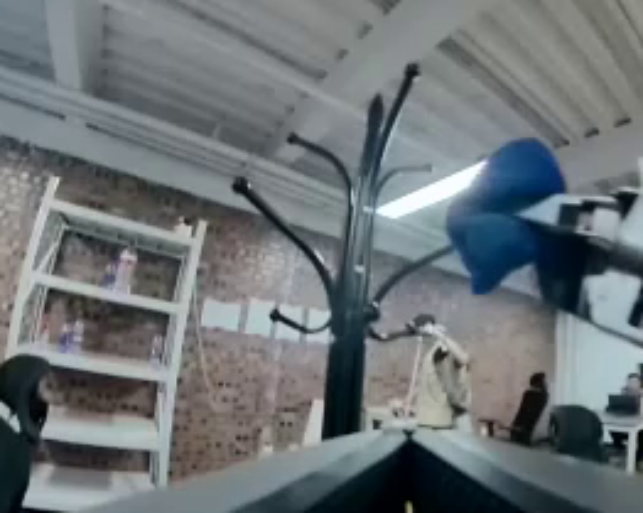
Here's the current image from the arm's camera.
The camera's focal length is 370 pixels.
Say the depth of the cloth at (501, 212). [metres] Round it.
Roughly 0.27 metres.
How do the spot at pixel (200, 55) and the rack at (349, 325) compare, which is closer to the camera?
the rack at (349, 325)
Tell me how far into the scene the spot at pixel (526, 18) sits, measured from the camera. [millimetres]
About 1385 millimetres from the camera.
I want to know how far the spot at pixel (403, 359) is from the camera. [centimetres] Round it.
Depth: 351 centimetres.
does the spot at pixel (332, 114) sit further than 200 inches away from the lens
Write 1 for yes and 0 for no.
0
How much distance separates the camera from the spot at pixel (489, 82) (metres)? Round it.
Its depth is about 1.85 metres.
